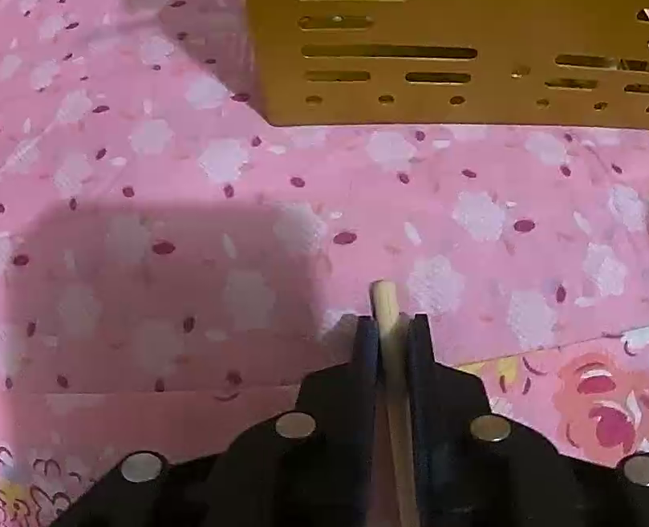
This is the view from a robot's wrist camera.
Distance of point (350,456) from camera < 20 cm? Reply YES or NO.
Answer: YES.
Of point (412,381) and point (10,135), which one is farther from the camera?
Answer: Point (10,135).
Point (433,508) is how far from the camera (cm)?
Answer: 6.8 cm.
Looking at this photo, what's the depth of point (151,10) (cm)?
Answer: 18.2 cm.
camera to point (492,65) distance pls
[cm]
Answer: 12.9 cm.
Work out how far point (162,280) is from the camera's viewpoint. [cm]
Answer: 13.8 cm.
